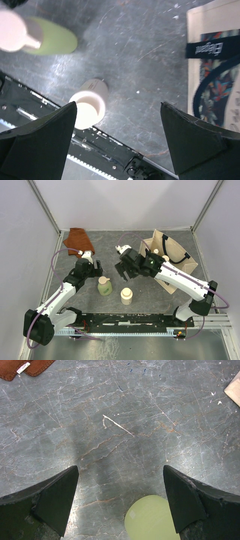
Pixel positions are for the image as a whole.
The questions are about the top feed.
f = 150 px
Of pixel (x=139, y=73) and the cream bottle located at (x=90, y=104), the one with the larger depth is pixel (x=139, y=73).
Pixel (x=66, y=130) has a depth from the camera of 123 mm.
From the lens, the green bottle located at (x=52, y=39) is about 234 mm away.
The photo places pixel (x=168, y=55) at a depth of 367 mm.
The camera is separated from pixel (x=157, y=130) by 421 mm.
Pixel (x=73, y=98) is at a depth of 258 mm.
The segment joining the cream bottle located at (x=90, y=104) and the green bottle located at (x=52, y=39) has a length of 122 mm.
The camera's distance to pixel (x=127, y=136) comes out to 424 mm.
